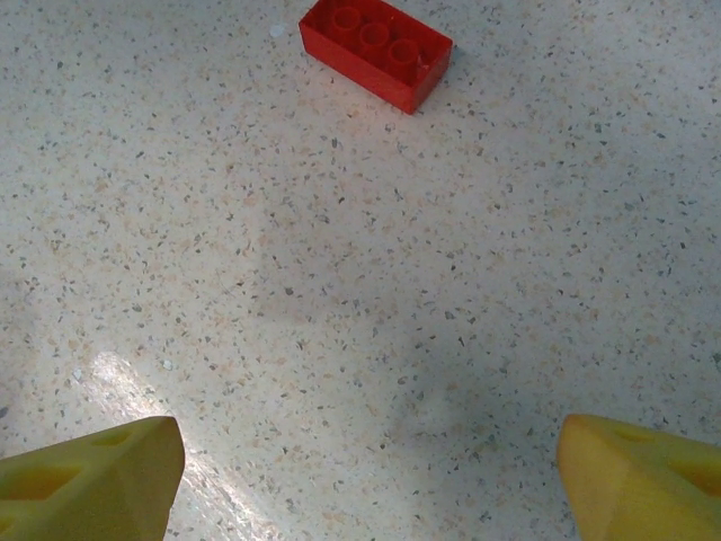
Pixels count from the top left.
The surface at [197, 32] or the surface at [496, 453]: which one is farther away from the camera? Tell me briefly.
It would be the surface at [197, 32].
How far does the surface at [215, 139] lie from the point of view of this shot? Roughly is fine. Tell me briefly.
The camera is 9 in from the surface at [215, 139].
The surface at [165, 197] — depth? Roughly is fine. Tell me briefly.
The depth is 8 in.
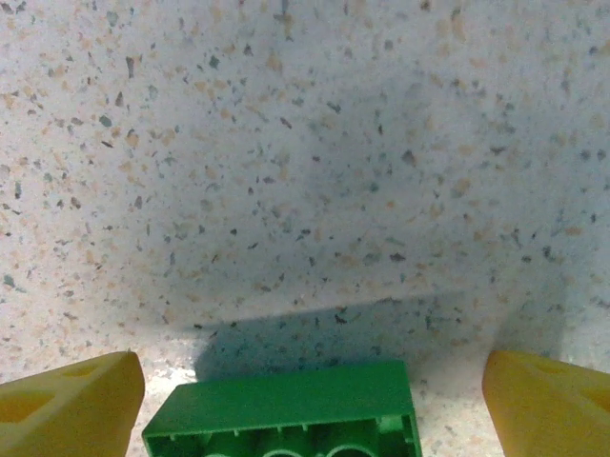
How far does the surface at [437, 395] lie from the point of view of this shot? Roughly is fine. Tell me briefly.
The camera is 4 in from the surface at [437, 395].
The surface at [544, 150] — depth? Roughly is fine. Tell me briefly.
The depth is 3 in.
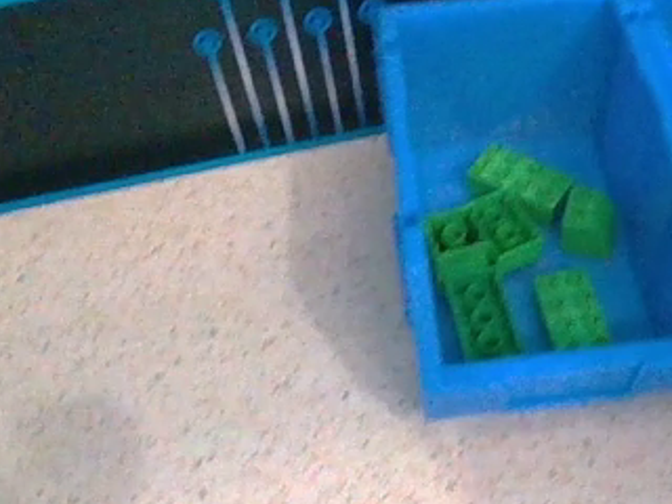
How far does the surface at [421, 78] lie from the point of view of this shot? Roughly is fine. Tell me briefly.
The camera is 21 in from the surface at [421, 78].
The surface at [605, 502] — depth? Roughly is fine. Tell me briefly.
The depth is 16 in.
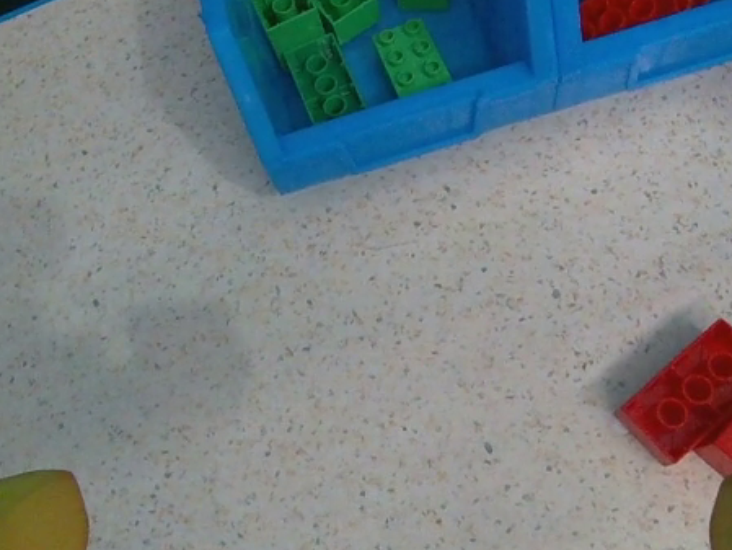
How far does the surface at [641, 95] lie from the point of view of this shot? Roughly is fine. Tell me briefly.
The camera is 14 in from the surface at [641, 95].
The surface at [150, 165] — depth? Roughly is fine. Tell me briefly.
The depth is 16 in.
